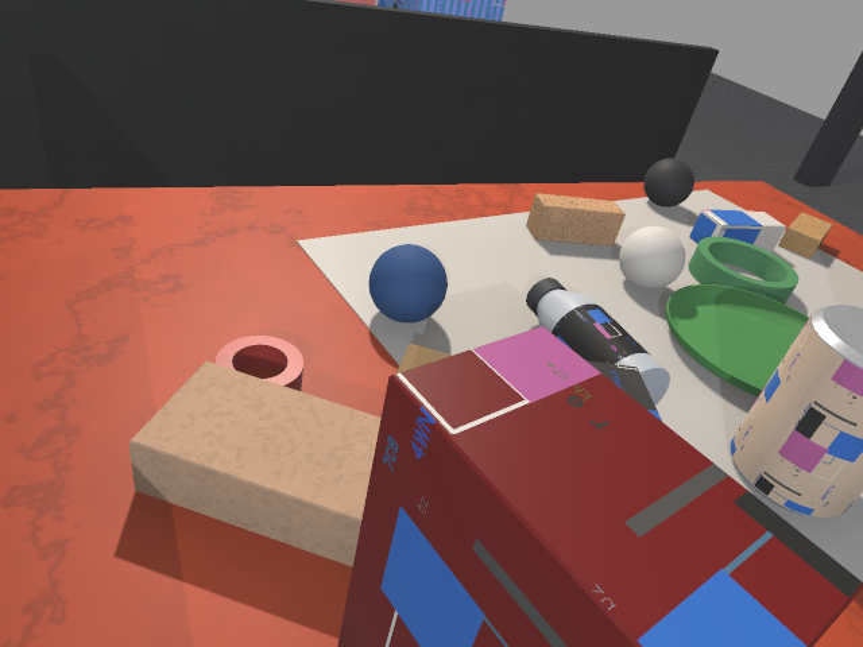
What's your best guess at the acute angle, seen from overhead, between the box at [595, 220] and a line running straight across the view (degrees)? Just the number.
10
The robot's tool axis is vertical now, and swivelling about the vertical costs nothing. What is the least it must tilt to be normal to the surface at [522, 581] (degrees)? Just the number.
90
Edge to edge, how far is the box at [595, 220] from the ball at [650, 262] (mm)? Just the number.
43
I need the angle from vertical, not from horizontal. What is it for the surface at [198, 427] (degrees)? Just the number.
90
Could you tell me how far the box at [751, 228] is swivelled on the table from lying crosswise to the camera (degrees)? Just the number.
17
